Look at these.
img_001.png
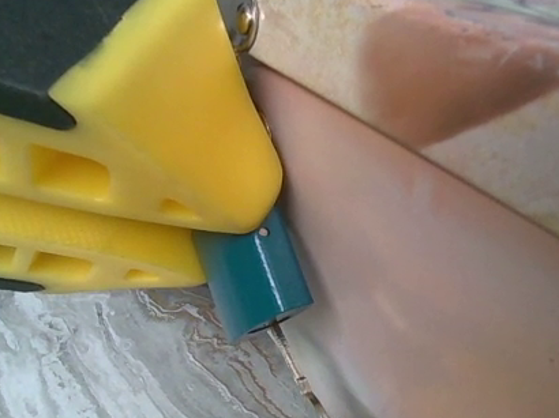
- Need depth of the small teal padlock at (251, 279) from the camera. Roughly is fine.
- Roughly 0.09m
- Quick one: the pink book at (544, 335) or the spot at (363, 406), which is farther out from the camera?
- The spot at (363, 406)
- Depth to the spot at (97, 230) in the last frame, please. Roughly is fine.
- Roughly 0.10m
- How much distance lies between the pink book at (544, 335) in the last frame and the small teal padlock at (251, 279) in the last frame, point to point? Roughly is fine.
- Roughly 0.05m
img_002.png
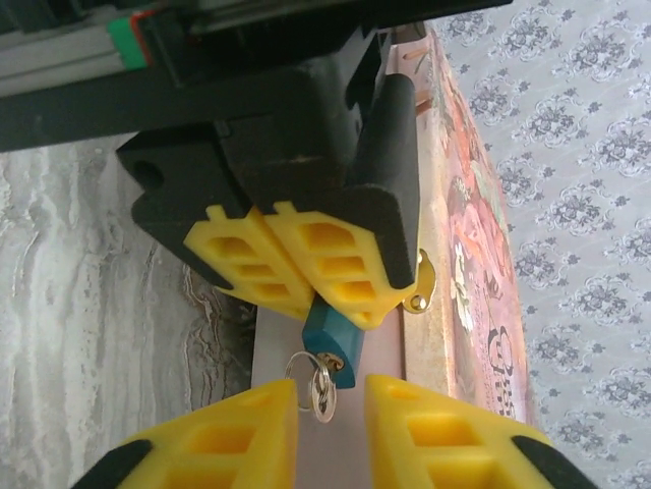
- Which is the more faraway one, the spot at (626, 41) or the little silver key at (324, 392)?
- The spot at (626, 41)
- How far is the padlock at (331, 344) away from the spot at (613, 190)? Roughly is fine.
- Roughly 0.51m
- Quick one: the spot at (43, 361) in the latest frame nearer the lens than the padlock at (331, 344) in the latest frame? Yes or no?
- No
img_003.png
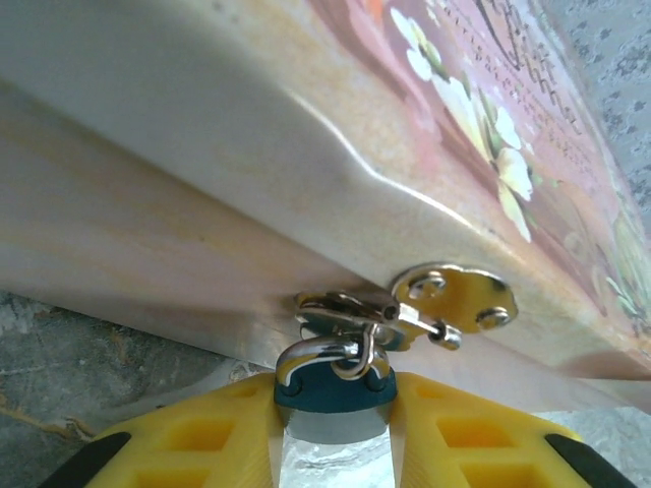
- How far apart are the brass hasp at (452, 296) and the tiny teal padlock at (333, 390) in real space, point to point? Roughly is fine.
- Roughly 0.03m
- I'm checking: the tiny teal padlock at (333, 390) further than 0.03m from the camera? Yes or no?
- Yes
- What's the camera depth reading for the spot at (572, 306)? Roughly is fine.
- Roughly 0.06m
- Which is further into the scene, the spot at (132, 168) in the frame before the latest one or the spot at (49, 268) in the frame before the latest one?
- The spot at (49, 268) in the frame before the latest one
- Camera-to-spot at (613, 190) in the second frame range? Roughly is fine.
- Roughly 0.47m
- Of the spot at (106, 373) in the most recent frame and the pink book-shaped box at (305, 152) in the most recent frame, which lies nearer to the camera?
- The pink book-shaped box at (305, 152) in the most recent frame
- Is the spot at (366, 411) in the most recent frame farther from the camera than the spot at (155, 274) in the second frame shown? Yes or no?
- No
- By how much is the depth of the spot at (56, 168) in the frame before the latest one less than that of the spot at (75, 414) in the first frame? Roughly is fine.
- 0.03m
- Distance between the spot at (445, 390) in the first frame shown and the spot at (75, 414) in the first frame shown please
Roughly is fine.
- Roughly 0.16m
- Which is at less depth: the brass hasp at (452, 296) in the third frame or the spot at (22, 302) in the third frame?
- The brass hasp at (452, 296) in the third frame
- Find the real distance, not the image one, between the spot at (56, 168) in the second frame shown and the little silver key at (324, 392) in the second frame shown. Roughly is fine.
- Roughly 0.13m
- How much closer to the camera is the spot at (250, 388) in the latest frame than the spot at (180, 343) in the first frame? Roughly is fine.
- 0.12m
